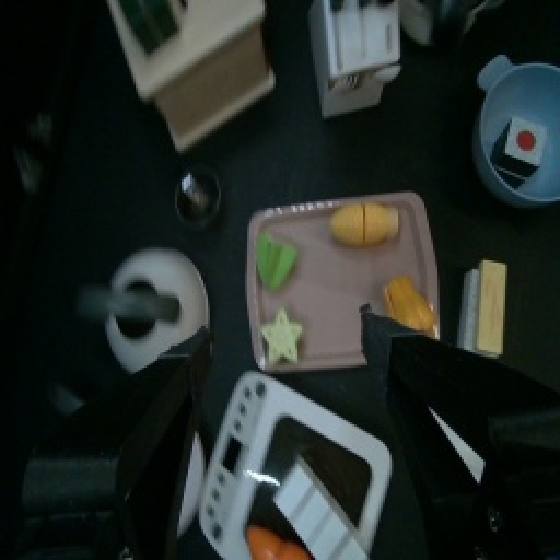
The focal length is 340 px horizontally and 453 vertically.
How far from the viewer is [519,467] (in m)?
0.072

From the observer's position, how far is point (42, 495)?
2.69 inches

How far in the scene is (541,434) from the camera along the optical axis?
7.3 cm

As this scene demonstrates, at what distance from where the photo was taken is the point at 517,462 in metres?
0.072

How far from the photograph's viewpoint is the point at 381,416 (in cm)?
43.5
